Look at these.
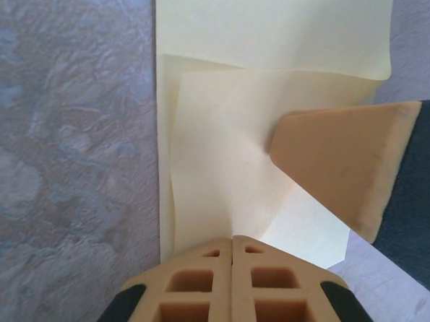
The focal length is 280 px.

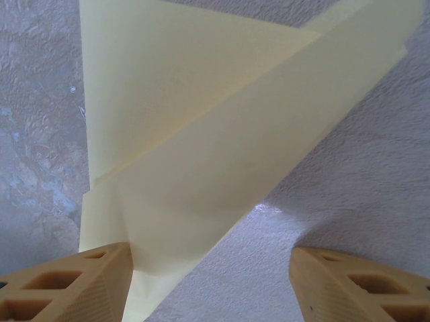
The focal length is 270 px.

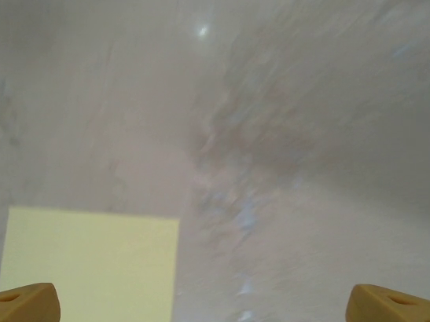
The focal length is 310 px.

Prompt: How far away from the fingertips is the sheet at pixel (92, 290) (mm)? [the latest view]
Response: Roughly 197 mm.

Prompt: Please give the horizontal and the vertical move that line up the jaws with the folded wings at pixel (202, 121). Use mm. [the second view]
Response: The move is 4 mm left and 48 mm up.

